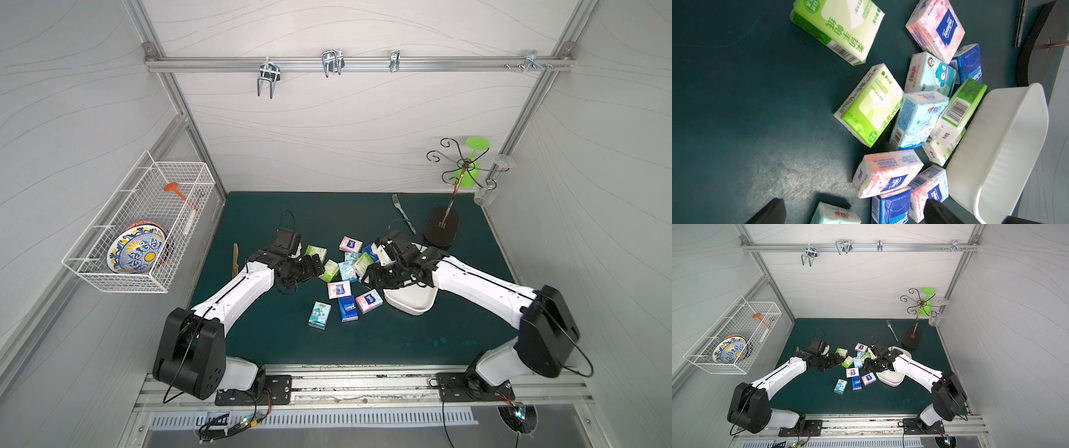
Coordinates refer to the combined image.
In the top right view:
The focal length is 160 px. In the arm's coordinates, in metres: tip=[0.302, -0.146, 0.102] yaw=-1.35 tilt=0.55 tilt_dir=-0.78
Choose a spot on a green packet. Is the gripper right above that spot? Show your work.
Green packet: pixel (837, 21)
Where the gripper would land: (818, 156)
Offset right in the picture ≈ 0.015 m
Offset up in the picture ≈ 0.121 m
Picture right, in the arm's axes = (cos(yaw), sin(yaw)) = (cos(-1.35), sin(-1.35)) = (0.219, -0.976)
Picture up, in the arm's axes = (-sin(yaw), cos(yaw)) = (0.976, 0.219)
Move = offset right × picture right + offset up × picture up = 0.015 × (0.219, -0.976) + 0.121 × (0.976, 0.219) = (0.121, 0.012) m
New position = tip + move = (0.302, -0.146) + (0.121, 0.012) = (0.423, -0.134) m
Length of the move = √(0.121² + 0.012²) = 0.122 m
Lined up (within 0.02 m)? 0.122 ≥ 0.02, so no
